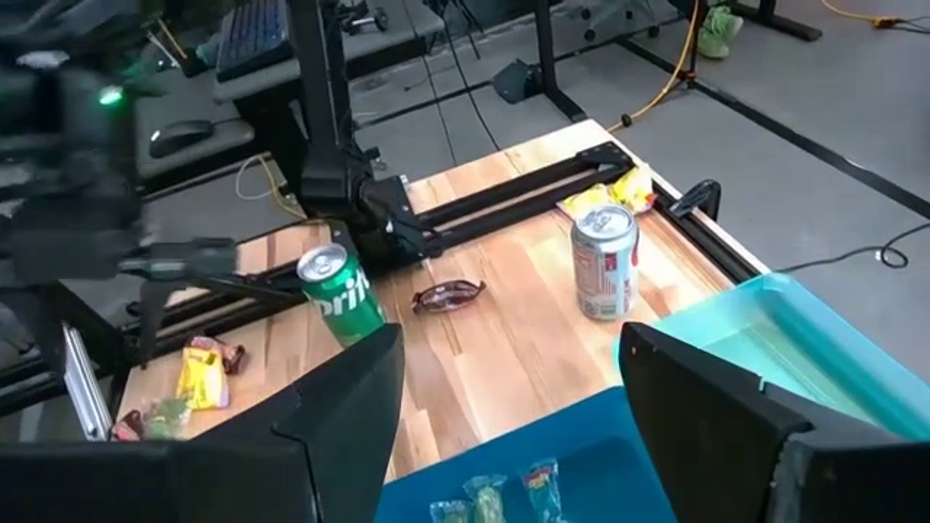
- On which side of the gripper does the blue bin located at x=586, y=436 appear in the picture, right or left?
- Right.
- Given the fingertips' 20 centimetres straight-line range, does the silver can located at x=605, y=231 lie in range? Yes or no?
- No.
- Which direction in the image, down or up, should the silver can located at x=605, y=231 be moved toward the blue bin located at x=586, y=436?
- Down.
